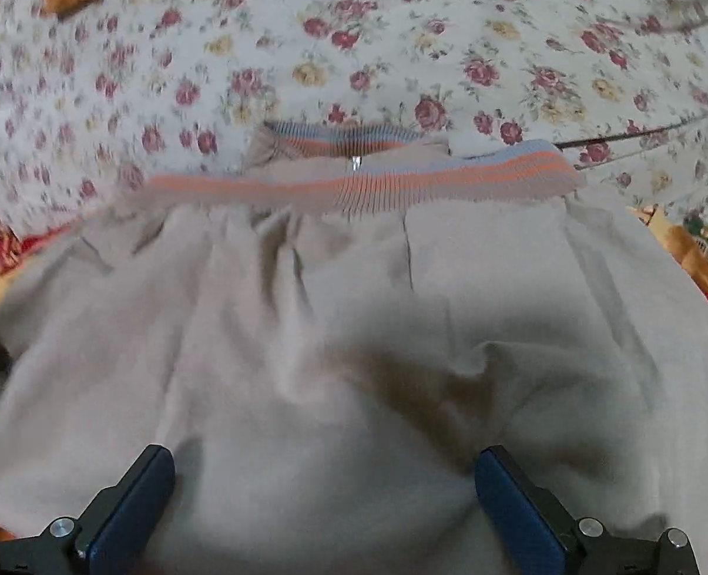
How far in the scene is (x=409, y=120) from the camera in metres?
0.270

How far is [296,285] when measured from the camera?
15.3 centimetres

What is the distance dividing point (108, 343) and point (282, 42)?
28.1 centimetres

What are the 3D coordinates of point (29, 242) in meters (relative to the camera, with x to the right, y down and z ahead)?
(-0.433, -0.086, 0.345)

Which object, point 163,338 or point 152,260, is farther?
point 152,260

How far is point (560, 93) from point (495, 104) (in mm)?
65

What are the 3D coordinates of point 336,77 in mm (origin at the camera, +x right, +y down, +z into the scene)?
(-10, -176, 266)

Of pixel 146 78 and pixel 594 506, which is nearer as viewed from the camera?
pixel 594 506

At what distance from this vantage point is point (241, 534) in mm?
81

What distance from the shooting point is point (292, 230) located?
0.620 feet

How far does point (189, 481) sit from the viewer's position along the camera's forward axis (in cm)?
9.4

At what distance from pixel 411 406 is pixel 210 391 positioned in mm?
71

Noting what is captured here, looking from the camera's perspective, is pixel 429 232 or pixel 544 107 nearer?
pixel 429 232

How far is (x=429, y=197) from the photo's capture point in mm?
206

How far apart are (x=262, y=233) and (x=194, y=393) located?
9.3 cm

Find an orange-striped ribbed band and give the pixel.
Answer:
(374,187)

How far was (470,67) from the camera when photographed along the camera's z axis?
250 millimetres

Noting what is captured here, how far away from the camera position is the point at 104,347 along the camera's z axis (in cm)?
13.5
